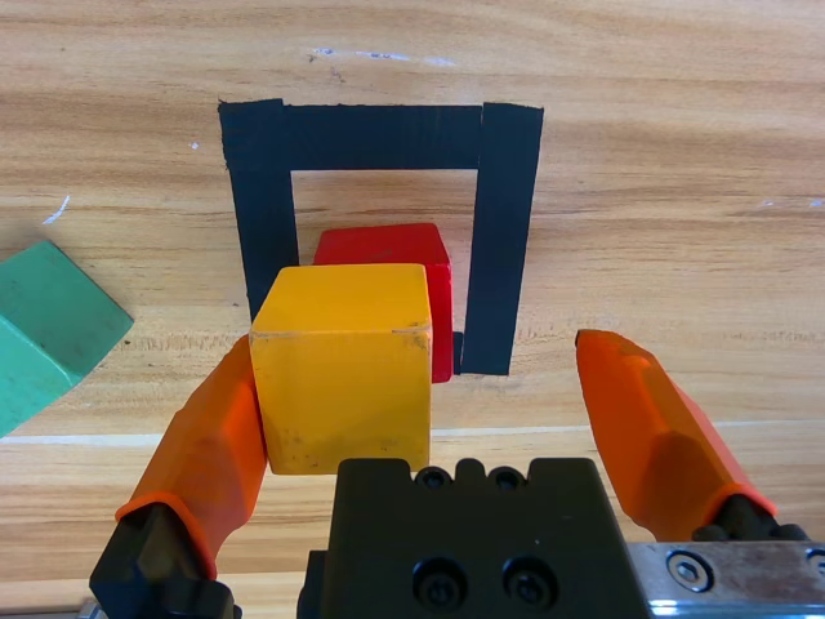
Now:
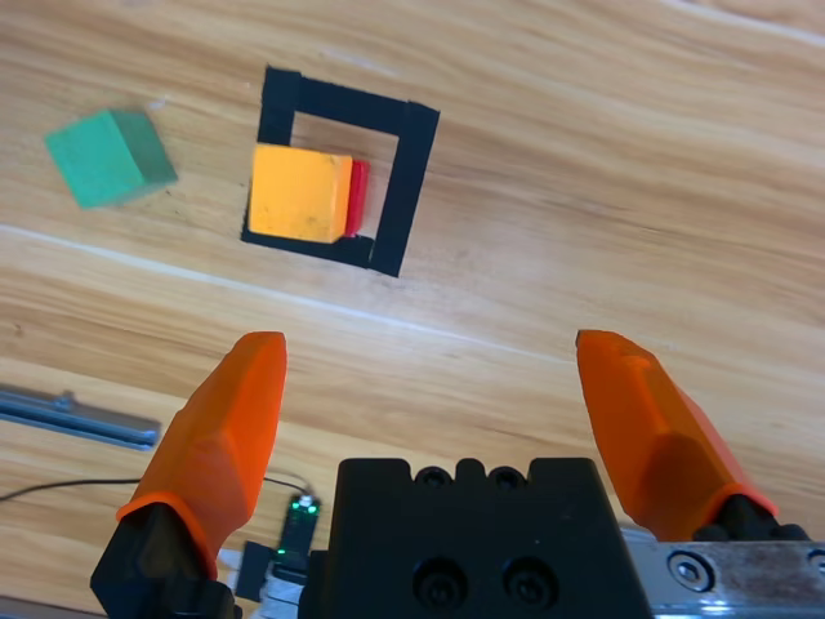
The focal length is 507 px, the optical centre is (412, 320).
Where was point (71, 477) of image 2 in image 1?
out of view
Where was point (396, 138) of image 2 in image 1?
[473, 173]
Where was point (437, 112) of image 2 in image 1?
[539, 111]
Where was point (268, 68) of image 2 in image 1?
[222, 108]
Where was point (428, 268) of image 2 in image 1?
[552, 352]
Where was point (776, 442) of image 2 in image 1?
out of view
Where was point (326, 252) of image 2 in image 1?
hidden
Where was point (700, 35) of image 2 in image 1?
out of view
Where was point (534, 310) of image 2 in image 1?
[717, 369]
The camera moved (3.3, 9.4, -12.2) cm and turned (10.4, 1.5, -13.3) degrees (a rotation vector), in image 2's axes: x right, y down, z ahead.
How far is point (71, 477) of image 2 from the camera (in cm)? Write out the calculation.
Same point in image 1: out of view, so can't triangulate
Depth by eye ≈ 36.9 cm
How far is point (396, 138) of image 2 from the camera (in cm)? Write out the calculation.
Same point in image 1: (473, 173)
Lens distortion: small
Without the rotation = (473, 173) rotated by (-10.4, -1.5, 13.3) degrees = (479, 284)
Parallax in y = 284 - 138 = 146 px
Pixels from centre = 284 - 320 = -36 px
Depth = (focal length × move down - pixels from centre × move ahead) / parallax = (507 × 9.4 - (-36) × (-12.2)) / 146 = (4765.8 - 439.2) / 146 = 4326.6 / 146 = 29.6 cm
